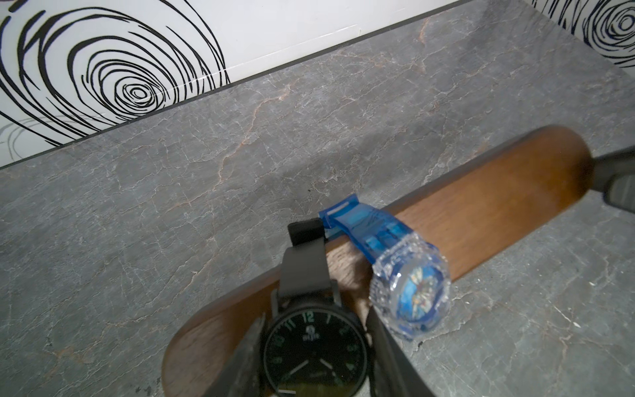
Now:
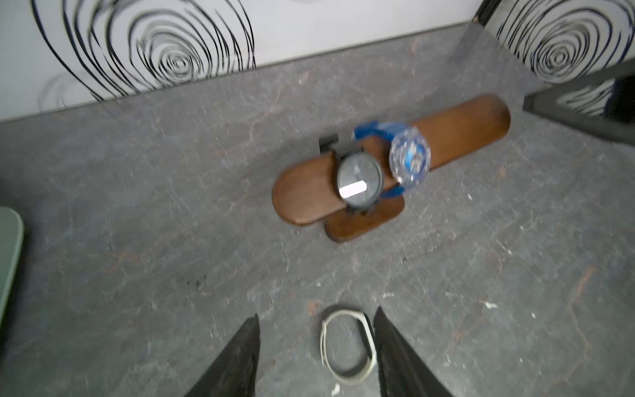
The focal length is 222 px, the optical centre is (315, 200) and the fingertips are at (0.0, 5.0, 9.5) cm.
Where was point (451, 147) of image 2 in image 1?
[484, 238]
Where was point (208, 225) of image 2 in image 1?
[164, 305]
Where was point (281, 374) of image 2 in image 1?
out of view
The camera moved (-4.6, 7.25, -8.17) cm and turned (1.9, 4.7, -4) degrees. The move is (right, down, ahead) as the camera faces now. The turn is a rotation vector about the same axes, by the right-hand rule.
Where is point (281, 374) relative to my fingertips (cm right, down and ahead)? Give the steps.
Same point in image 1: out of view, so can't triangulate
Estimated depth ≈ 24.8 cm
Right of the camera ≈ -3.8 cm
Down from the camera ≈ 18.2 cm
From the fingertips = (right, down, depth) − fingertips = (-3.8, 18.2, 24.8) − (0.0, 5.0, 9.5) = (-3.8, 13.2, 15.3) cm
Would closing now pinch that exact spot? no
